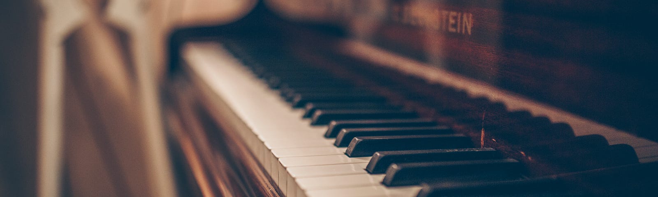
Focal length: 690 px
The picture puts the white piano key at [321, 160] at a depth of 363 mm.
